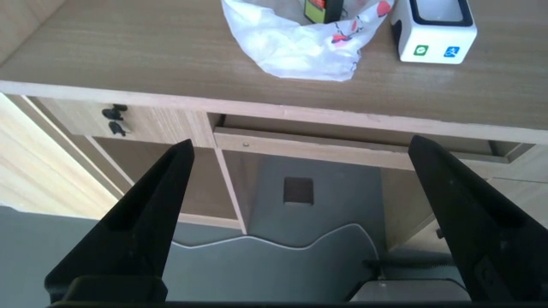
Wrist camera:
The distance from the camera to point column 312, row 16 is 0.485 meters.
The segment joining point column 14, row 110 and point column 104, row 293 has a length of 0.606 meters.
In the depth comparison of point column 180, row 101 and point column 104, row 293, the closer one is point column 104, row 293.
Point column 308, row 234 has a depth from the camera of 1.014 meters.
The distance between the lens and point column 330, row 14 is 0.463 meters.
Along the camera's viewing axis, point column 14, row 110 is 0.489 meters out.
